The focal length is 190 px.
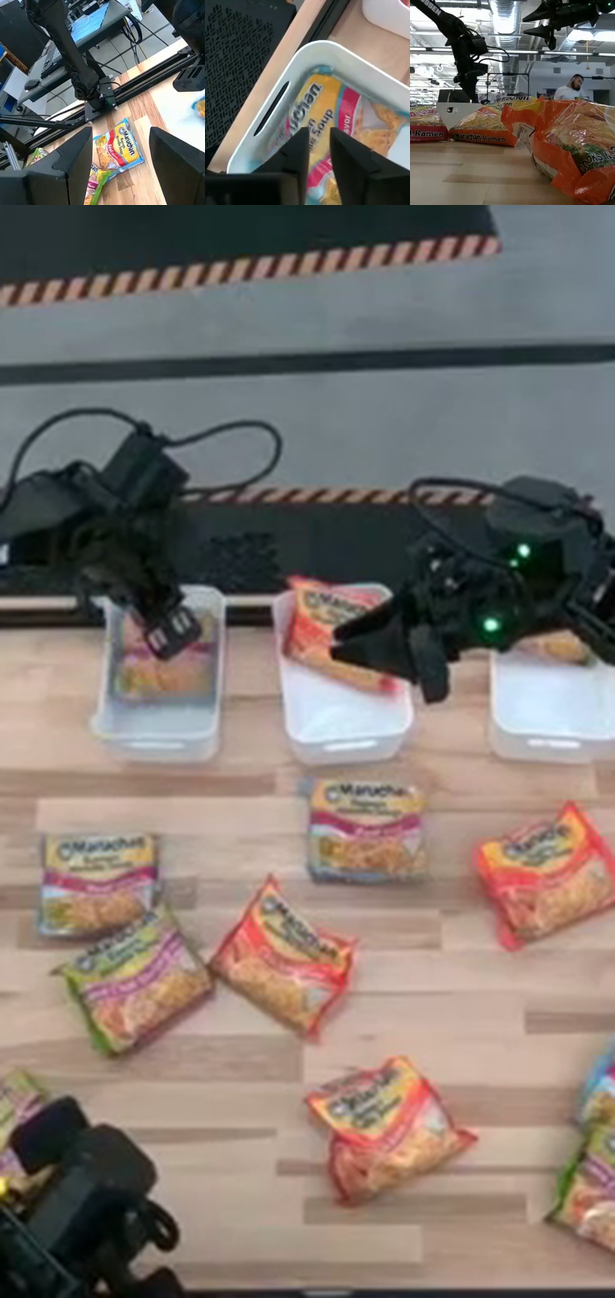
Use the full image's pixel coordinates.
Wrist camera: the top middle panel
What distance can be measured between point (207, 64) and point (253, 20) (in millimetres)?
171

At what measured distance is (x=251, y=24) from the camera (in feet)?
1.610

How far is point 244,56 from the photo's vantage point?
49.1 cm

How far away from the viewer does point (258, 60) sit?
484 mm

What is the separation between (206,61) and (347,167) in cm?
53.7

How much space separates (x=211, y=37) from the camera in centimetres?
50.2

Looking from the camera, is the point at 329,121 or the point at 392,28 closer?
the point at 329,121

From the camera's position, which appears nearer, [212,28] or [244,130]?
[244,130]

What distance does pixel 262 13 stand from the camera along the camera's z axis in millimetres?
488

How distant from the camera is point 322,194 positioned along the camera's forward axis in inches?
6.62

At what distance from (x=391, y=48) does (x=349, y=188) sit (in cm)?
18.1

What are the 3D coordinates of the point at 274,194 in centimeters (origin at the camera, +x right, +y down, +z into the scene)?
(-0.6, 1.8, 3.6)

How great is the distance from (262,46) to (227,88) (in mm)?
145

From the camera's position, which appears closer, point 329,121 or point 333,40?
point 329,121

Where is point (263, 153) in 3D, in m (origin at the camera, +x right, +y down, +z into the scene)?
(-0.044, 0.050, 0.183)

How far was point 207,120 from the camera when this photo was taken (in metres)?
0.500

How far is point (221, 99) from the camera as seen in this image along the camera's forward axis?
49.6 cm

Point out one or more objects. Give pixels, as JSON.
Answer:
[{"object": "pink-accented noodle packet", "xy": [347, 127]}]
